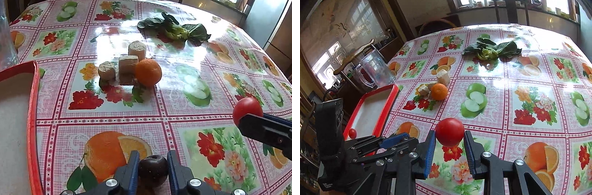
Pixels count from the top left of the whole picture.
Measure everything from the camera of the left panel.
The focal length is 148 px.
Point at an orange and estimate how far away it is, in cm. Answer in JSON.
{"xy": [148, 72], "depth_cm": 17.1}
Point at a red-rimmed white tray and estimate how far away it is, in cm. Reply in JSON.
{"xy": [33, 112], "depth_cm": 11.2}
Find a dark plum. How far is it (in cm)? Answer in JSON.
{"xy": [153, 169], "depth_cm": 10.6}
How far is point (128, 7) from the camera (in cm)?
30.4
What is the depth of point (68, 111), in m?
0.147
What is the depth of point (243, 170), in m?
0.146
